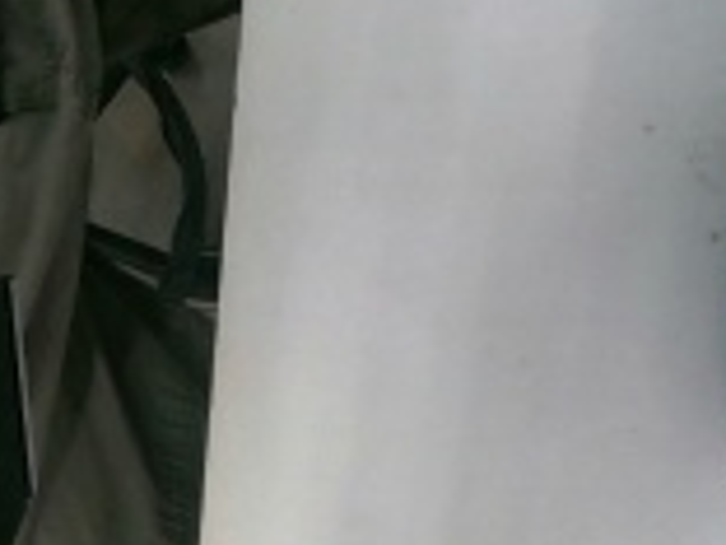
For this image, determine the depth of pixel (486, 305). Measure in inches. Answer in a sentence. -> The depth of pixel (486, 305) is 10.1 in.
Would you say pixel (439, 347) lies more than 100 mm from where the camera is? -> Yep.
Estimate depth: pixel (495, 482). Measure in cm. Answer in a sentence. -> The range from the camera to pixel (495, 482) is 25.7 cm.
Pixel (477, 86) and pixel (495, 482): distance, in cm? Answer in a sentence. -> The straight-line distance between pixel (477, 86) and pixel (495, 482) is 9.9 cm.
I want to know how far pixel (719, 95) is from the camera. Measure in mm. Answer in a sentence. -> Relative to the camera, pixel (719, 95) sits at a depth of 254 mm.
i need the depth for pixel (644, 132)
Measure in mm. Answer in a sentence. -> The distance between the lens and pixel (644, 132) is 254 mm.
